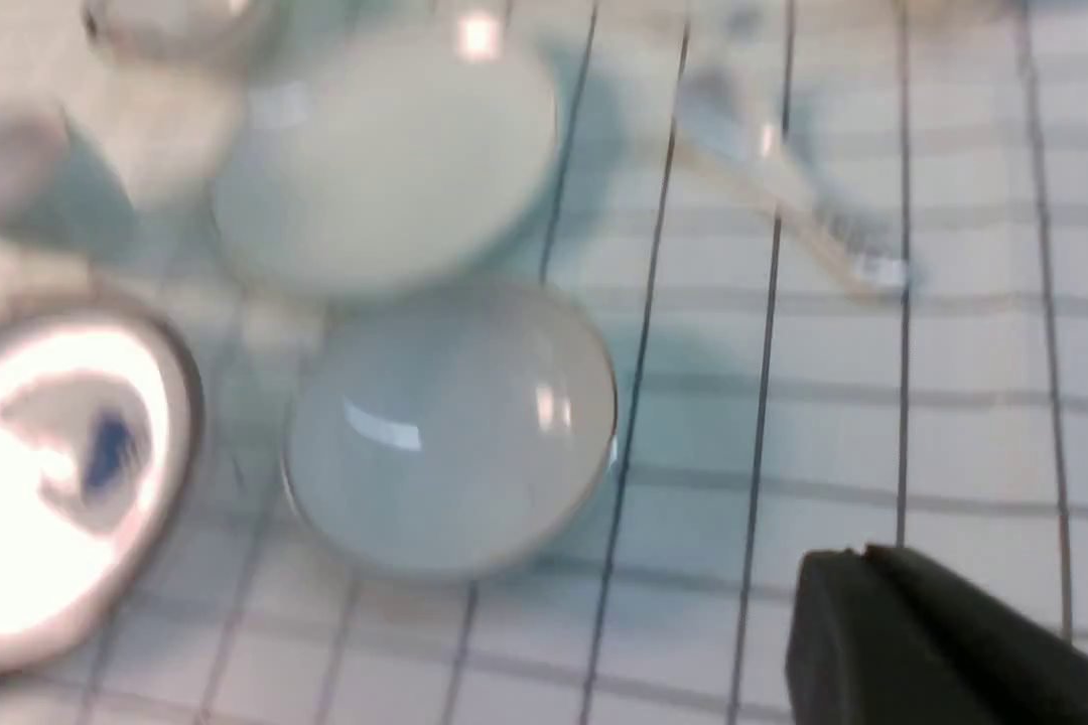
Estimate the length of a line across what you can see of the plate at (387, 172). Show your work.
Actual size ≈ 16.8 cm
Opposite edges: (213, 198), (556, 129)
Size in the image = sqrt((556 - 213)^2 + (198 - 129)^2) = 350 px
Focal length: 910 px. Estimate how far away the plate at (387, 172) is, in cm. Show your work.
Depth = focal length * actual size / size in the image = 910 * 16.8 / 350 = 43.7 cm
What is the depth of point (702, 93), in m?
0.39
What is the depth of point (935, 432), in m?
0.32
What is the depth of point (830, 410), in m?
0.33
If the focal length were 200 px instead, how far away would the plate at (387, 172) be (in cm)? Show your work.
Depth = focal length * actual size / size in the image = 200 * 16.8 / 350 = 9.6 cm
